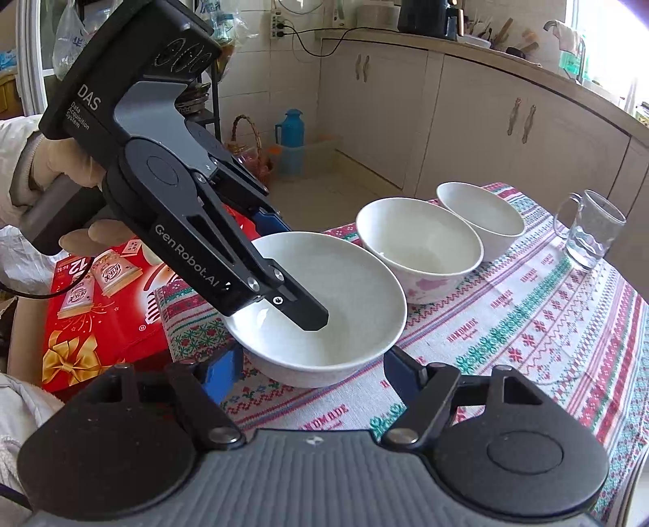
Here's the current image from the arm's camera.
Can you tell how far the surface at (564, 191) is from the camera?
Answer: About 68.4 cm
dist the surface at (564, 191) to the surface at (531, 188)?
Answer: About 12.8 cm
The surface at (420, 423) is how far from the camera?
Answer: About 6.0 cm
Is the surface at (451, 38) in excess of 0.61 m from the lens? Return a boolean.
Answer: True
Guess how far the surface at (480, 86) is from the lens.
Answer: About 78.6 cm
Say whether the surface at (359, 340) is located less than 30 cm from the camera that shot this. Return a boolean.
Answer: True
